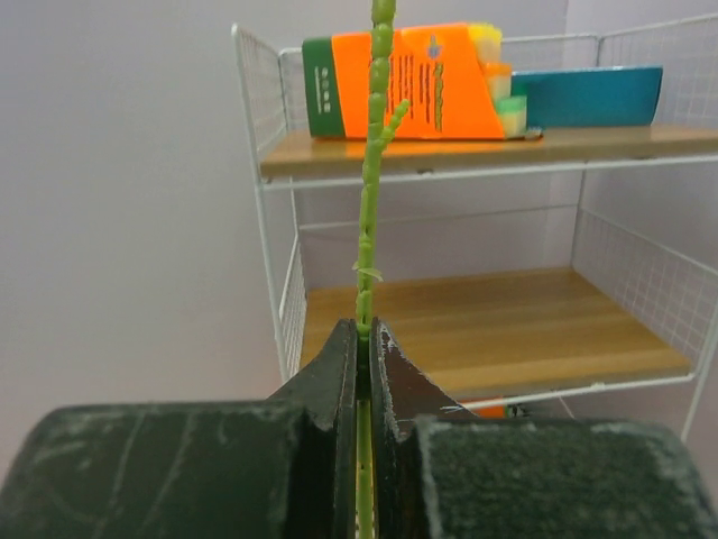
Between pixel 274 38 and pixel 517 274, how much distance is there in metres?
0.338

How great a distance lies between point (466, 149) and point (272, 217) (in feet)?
0.786

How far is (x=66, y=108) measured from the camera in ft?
1.215

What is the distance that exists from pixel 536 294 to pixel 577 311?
0.046 metres

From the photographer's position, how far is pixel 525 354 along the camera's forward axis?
0.345m

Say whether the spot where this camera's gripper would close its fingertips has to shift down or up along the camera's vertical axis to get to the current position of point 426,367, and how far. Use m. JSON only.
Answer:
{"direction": "down", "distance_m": 0.052}

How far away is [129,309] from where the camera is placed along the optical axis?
42.4 centimetres

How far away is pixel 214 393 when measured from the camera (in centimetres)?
49.0

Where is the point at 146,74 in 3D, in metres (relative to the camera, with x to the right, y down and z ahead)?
(-0.193, -0.176, 0.380)

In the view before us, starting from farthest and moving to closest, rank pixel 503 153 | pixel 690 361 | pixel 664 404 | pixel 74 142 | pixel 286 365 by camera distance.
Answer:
pixel 664 404
pixel 74 142
pixel 690 361
pixel 286 365
pixel 503 153

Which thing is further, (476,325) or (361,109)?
(476,325)

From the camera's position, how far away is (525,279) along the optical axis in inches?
18.50

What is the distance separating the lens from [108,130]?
0.381m

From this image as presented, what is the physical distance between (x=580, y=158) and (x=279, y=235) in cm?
28.8

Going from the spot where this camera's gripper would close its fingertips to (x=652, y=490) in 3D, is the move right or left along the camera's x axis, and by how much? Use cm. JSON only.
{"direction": "right", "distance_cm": 2.1}

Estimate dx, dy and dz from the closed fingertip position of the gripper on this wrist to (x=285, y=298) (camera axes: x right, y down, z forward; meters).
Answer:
(-0.059, -0.002, 0.174)

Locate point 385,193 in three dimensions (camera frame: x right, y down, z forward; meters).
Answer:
(0.018, -0.085, 0.457)

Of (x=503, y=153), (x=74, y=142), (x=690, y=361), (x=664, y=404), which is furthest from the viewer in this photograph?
(x=664, y=404)

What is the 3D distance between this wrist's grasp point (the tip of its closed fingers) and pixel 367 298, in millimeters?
21

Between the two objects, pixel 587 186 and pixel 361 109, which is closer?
pixel 361 109

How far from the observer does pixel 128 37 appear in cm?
37.0

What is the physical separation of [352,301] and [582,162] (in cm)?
26.2

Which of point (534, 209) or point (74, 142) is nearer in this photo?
point (74, 142)

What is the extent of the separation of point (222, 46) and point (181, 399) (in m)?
0.356

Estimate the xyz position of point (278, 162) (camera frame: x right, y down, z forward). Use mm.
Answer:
(-48, -62, 238)

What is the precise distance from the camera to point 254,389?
508 mm

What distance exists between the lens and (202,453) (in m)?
0.032
